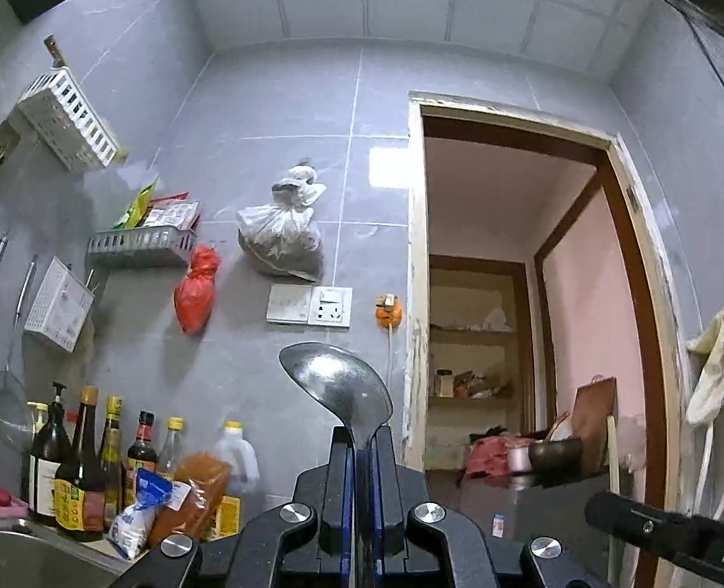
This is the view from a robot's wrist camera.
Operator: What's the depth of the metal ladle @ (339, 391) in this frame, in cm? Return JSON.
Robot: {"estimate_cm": 11.8}
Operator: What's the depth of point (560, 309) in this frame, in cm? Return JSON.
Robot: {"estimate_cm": 180.0}
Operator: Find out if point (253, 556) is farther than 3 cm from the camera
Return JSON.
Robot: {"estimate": true}
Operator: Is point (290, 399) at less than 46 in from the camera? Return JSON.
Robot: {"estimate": true}
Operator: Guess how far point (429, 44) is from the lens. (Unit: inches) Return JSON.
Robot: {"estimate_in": 48.1}
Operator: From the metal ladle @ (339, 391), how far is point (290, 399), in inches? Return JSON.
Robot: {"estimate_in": 24.8}
